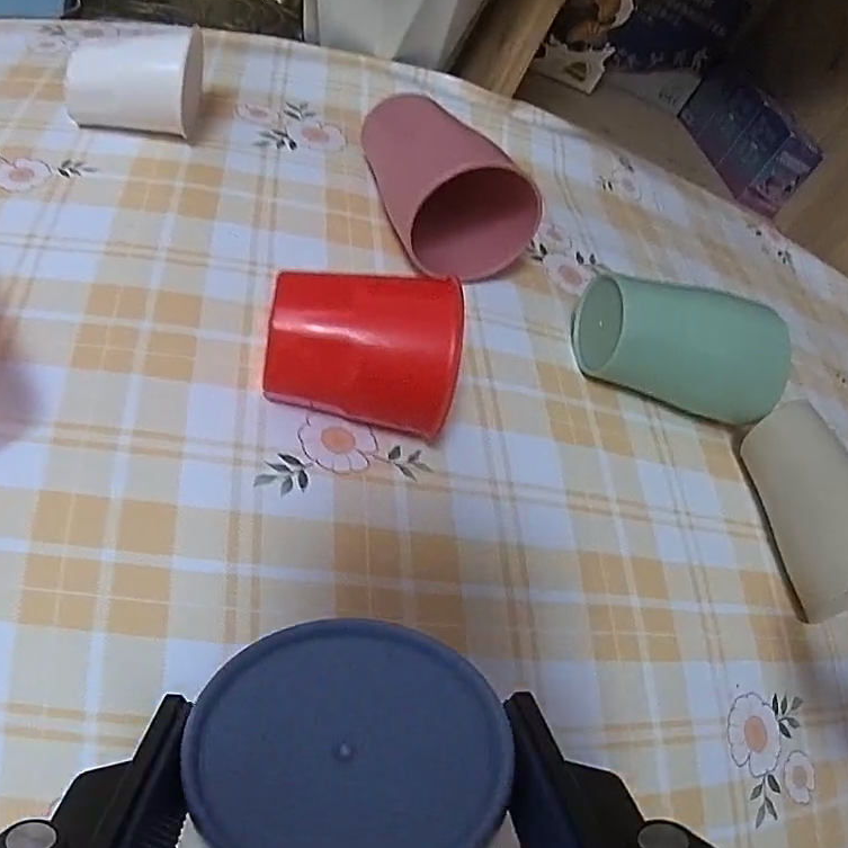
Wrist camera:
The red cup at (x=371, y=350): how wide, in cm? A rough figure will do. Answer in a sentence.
A grasp on the red cup at (x=371, y=350) requires a jaw opening of about 7cm.
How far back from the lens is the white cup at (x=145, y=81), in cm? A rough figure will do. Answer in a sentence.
The range from the camera to the white cup at (x=145, y=81) is 29cm.
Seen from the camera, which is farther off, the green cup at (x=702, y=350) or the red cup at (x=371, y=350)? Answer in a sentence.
Of the two, the green cup at (x=702, y=350) and the red cup at (x=371, y=350), the farther is the green cup.
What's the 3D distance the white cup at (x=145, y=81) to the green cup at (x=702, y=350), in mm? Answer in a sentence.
The estimated distance from the green cup at (x=702, y=350) to the white cup at (x=145, y=81) is 316mm.
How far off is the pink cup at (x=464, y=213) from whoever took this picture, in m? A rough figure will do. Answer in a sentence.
Along the camera's viewing axis, the pink cup at (x=464, y=213) is 0.35m out.
